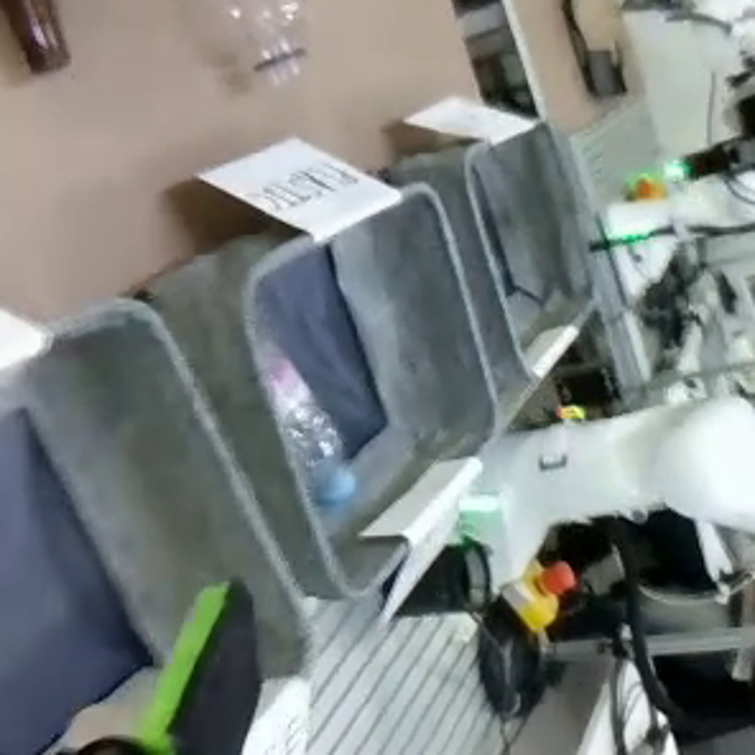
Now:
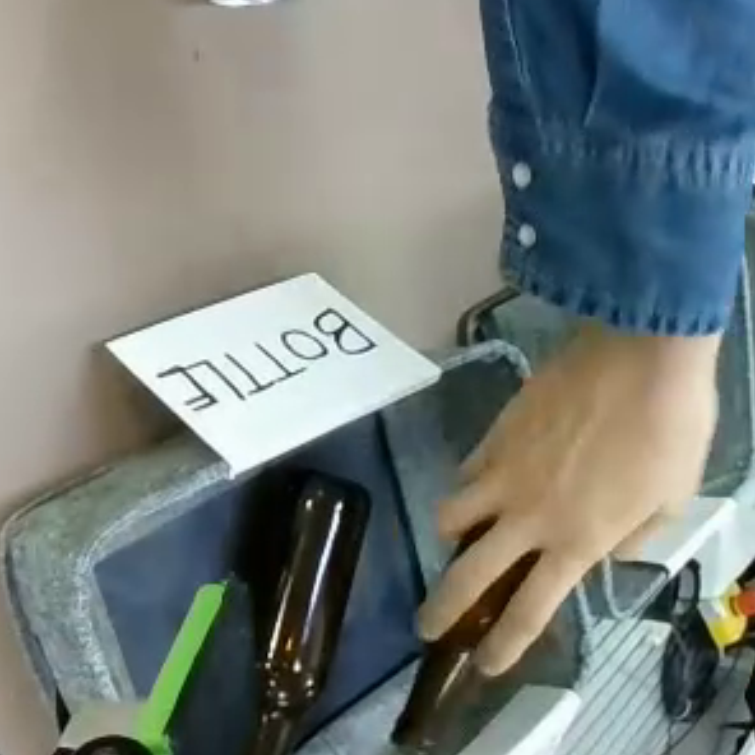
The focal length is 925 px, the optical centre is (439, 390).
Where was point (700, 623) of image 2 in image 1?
[504, 609]
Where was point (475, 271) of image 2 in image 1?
[129, 253]
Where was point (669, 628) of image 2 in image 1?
[471, 620]
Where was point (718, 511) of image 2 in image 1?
[458, 474]
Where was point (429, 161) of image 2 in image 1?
[58, 143]
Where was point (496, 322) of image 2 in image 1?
[152, 300]
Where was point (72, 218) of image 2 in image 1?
out of view
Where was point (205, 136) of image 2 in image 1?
out of view
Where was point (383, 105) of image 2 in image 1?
out of view
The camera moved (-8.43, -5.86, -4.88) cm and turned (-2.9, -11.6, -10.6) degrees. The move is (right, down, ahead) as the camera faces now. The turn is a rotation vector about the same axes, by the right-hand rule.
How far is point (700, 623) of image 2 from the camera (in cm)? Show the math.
In image 1: (504, 609)
Lens distortion: too large to triangulate
Depth by eye ≈ 125.6 cm
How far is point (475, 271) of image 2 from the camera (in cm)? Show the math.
In image 1: (129, 253)
Lens distortion: too large to triangulate
Depth by eye ≈ 63.2 cm
